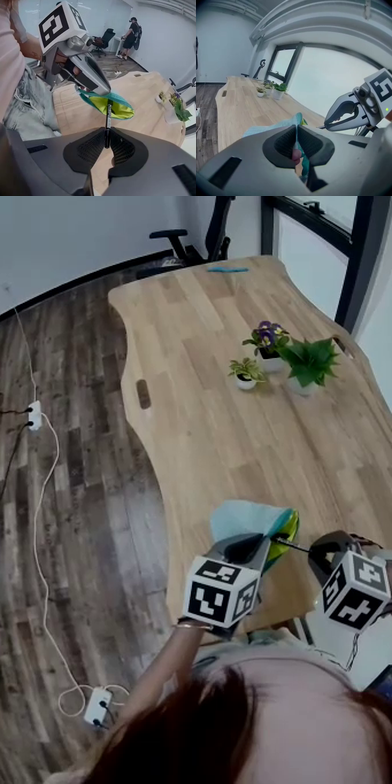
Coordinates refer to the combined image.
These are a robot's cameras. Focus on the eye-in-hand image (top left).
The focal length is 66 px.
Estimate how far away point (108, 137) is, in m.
0.100
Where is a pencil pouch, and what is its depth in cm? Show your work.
Location: (115, 105)
Edges: (78, 89), (134, 115)
Apparent size = sqrt((134 - 78)^2 + (115 - 89)^2) = 62 px
Real size ≈ 15.0 cm
Depth = focal length * real size / apparent size = 66 * 15.0 / 62 = 16.0 cm
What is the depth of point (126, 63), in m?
2.600
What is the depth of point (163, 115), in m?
0.383
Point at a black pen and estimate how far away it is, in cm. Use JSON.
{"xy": [109, 121], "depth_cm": 12.2}
